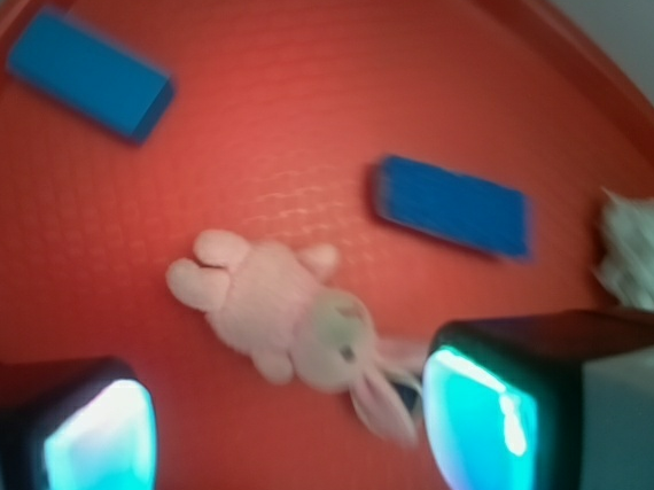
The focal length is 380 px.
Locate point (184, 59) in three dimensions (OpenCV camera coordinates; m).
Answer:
(-0.060, -0.079, 0.153)

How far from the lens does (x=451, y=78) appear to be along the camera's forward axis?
17.9cm

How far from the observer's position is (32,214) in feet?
0.449

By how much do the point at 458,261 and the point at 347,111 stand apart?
3.28 inches

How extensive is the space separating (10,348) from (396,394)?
5.96 inches

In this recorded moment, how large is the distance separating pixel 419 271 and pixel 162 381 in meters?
0.117

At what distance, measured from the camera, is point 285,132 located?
161mm

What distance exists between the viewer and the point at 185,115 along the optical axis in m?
0.152

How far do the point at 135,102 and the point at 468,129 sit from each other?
146 mm

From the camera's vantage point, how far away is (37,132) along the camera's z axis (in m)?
0.138

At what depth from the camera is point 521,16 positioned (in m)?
0.183

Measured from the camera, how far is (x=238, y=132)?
0.514 feet

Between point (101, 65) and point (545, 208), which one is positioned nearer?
point (101, 65)

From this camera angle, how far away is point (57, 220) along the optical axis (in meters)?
0.139

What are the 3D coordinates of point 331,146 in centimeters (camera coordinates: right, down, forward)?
(0.2, -4.3, 16.5)

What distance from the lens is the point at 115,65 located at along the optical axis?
0.450 ft

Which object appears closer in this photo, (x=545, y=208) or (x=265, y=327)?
(x=265, y=327)

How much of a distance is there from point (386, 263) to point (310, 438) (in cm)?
8.1

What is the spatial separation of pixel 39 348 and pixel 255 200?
10.4 cm

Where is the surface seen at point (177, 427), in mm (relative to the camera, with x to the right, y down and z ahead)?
(-59, 73, 144)
